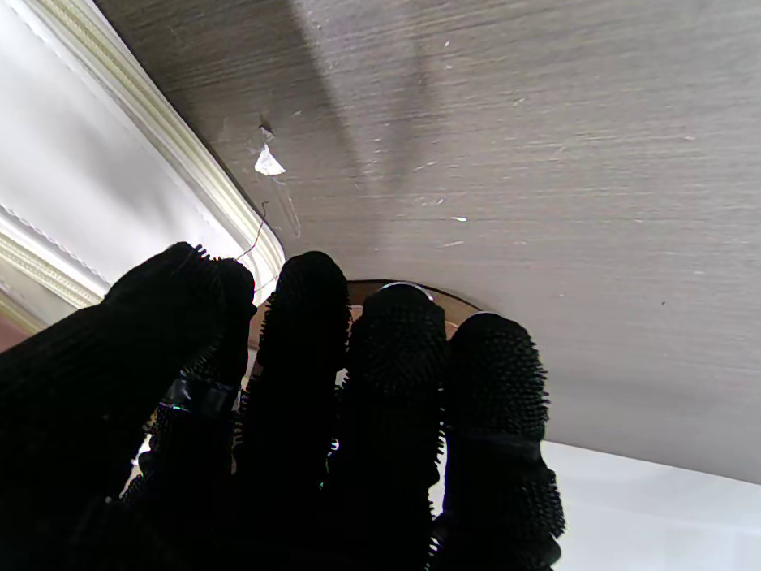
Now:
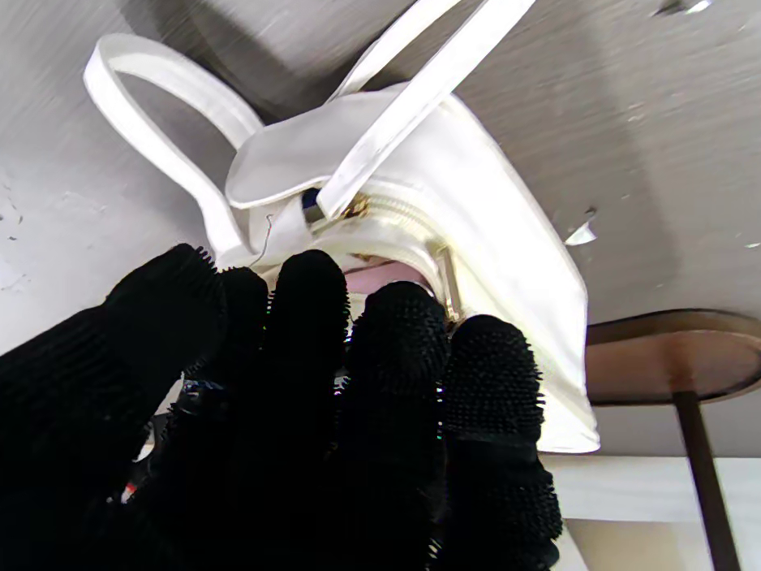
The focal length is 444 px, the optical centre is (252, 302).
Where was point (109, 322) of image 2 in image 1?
on the gripper
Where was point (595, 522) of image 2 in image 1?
hidden
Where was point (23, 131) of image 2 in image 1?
out of view
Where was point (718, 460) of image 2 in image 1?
hidden
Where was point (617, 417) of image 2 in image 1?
hidden
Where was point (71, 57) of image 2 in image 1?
out of view
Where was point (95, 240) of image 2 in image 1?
out of view
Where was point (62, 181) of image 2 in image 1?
out of view
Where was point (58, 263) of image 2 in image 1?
out of view
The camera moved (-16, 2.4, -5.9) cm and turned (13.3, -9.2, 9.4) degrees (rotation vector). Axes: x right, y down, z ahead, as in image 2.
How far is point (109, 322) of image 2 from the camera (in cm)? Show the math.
Match in image 1: it moves with the camera, so can't triangulate
Depth by eye: about 7.4 cm
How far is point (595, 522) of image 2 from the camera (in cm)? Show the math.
Match in image 1: hidden, so can't triangulate
Depth by eye: about 48.4 cm
